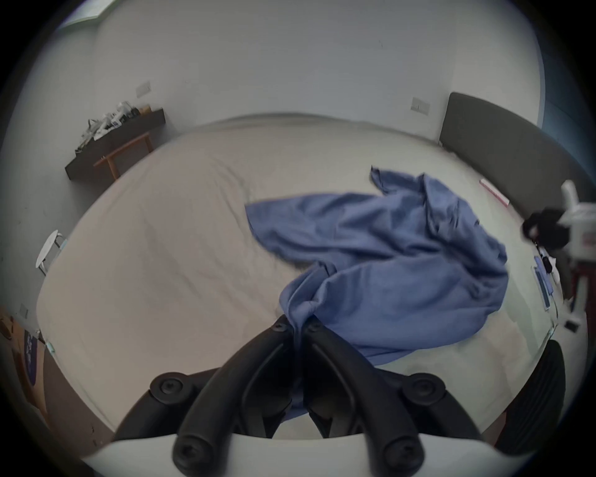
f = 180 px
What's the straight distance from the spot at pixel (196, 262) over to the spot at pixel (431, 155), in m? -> 1.042 metres
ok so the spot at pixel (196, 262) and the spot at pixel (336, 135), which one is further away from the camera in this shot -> the spot at pixel (336, 135)
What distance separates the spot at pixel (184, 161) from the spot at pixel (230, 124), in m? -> 0.600 metres
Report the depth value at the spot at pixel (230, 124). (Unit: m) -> 0.890 metres
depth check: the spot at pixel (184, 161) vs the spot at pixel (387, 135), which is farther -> the spot at pixel (387, 135)
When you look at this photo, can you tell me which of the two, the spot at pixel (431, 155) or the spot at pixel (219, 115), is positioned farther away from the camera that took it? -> the spot at pixel (219, 115)
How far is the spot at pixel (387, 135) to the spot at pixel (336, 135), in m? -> 0.402 metres
